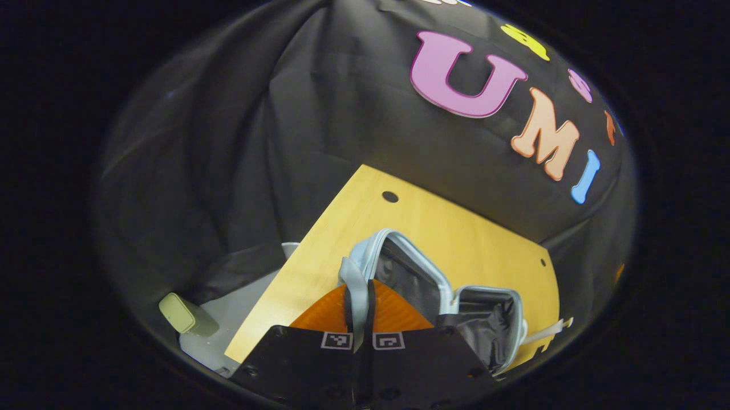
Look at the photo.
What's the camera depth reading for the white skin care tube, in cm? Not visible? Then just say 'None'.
None
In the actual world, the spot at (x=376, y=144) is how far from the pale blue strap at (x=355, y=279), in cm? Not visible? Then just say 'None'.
about 53.7 centimeters
